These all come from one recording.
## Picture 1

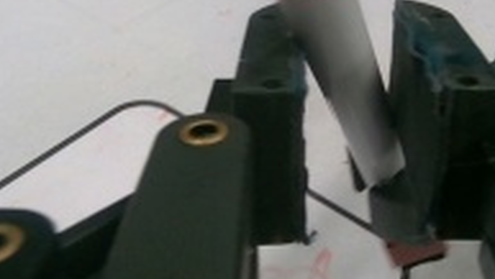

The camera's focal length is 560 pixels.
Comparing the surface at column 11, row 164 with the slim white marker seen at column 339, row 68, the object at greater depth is the surface at column 11, row 164.
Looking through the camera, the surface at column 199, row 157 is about seven centimetres away.
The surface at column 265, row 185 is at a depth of nine centimetres.
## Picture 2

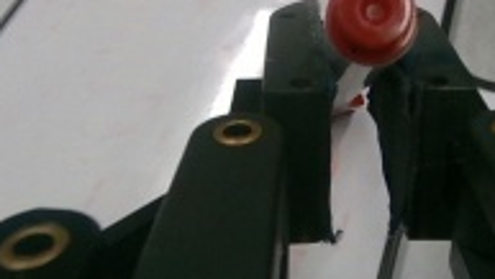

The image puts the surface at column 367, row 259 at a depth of fifteen centimetres.
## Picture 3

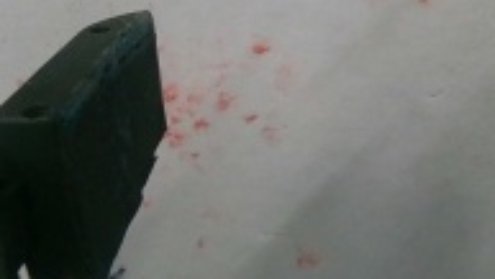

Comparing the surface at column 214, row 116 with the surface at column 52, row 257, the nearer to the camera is the surface at column 52, row 257.
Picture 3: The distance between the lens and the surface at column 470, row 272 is eleven centimetres.
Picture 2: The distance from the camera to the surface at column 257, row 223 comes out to six centimetres.
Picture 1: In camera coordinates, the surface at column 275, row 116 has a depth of eight centimetres.
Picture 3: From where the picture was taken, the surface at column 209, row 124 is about fourteen centimetres away.
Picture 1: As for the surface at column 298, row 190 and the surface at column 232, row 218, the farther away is the surface at column 298, row 190.
